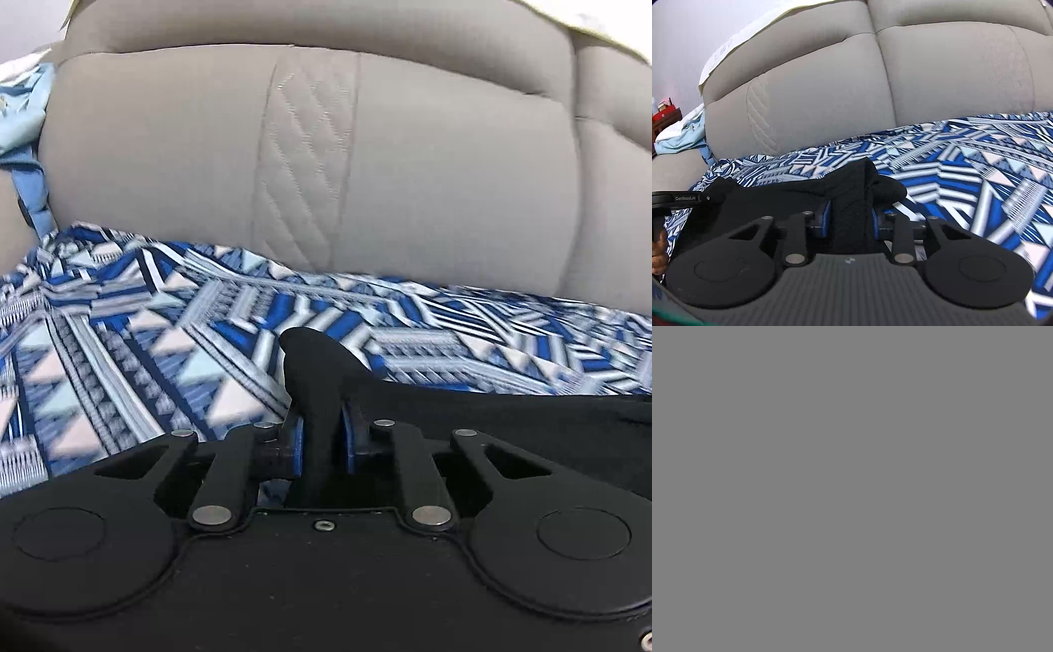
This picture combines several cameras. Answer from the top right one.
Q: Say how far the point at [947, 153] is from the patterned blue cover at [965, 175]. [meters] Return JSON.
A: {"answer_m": 0.058}
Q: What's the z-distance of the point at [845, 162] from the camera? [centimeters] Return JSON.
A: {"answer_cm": 29.7}
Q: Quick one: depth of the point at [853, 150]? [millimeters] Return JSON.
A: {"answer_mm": 342}
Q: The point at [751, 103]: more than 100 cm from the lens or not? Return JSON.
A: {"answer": false}
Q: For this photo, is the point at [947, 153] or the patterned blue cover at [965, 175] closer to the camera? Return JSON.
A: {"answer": "patterned blue cover at [965, 175]"}
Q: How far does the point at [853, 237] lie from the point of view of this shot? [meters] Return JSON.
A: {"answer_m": 0.121}
